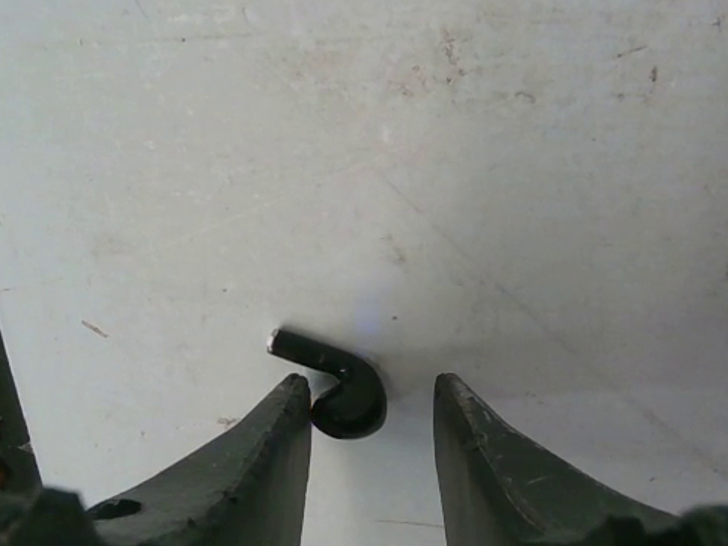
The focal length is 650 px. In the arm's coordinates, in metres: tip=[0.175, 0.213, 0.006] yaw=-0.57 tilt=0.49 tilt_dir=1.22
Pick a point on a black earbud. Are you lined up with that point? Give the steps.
Black earbud: at (351, 408)
Spot straight below the gripper: (369, 388)
Error right in the image ≈ -0.004 m
Error up in the image ≈ -0.005 m
Image right, in the arm's axes = (cos(yaw), sin(yaw)) = (cos(-0.57), sin(-0.57)) = (0.842, -0.540)
Image up, in the arm's axes = (-sin(yaw), cos(yaw)) = (0.540, 0.842)
Move = error right × image right + error up × image up = -0.004 × (0.842, -0.540) + (-0.005) × (0.540, 0.842) = (-0.006, -0.002) m
New position = tip + move = (0.175, 0.213) + (-0.006, -0.002) = (0.169, 0.211) m
Distance to move = √((-0.006)² + (-0.002)²) = 0.006 m
Lined up (within 0.02 m)? 0.006 < 0.02, so yes
